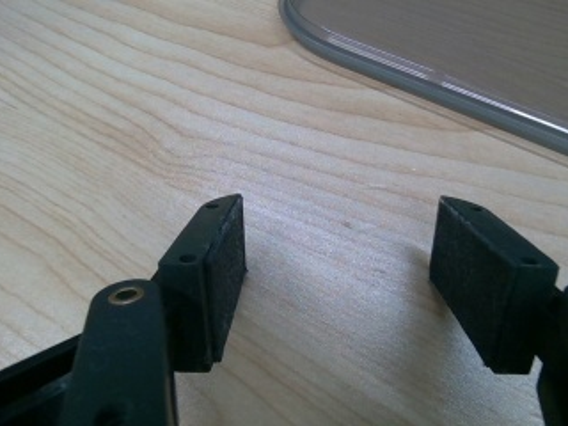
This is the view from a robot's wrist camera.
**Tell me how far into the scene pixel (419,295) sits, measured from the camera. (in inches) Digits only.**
4.0

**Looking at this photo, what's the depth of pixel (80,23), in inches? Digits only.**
6.6

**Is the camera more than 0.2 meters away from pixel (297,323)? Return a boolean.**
false

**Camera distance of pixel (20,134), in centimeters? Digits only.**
13.7

